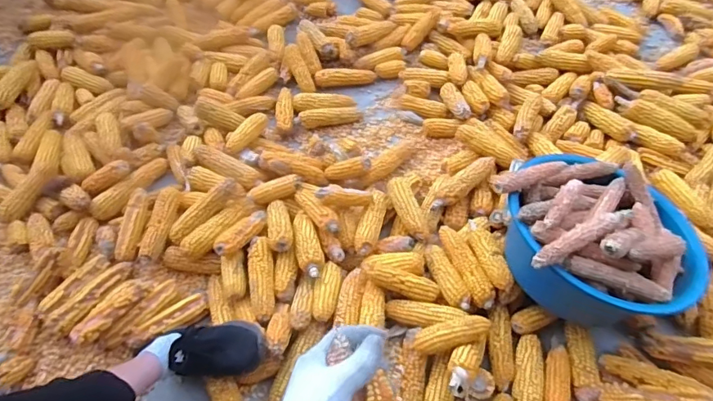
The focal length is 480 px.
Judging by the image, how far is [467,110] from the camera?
118.1 centimetres

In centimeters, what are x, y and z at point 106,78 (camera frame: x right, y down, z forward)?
(-68.6, -33.6, 130.5)

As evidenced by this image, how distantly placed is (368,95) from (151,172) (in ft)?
2.034

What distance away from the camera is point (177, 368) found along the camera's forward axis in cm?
78.9

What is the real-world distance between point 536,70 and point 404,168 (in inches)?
19.13

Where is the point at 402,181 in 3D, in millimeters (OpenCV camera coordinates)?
(100, -42, 1038)

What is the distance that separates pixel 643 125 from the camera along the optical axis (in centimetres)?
115.5

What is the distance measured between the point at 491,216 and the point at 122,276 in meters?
0.772

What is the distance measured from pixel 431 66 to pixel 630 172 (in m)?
0.671

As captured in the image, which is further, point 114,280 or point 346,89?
point 346,89

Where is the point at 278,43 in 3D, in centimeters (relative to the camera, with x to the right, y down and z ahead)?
(-23.3, -46.6, 141.8)

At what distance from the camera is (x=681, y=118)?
1155 mm

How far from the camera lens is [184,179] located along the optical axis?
108.0 cm

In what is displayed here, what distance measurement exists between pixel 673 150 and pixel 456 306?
685mm

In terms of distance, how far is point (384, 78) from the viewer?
1367 mm

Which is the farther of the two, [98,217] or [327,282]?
[98,217]

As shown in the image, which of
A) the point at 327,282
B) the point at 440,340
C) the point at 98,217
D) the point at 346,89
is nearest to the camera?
the point at 440,340

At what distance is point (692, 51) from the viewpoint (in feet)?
4.405

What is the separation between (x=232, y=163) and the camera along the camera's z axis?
1087 mm

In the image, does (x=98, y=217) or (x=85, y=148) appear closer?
(x=98, y=217)

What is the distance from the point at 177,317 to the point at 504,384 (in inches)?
24.37

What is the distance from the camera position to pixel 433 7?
1450 millimetres

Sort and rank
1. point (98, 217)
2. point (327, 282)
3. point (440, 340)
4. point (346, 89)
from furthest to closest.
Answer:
1. point (346, 89)
2. point (98, 217)
3. point (327, 282)
4. point (440, 340)
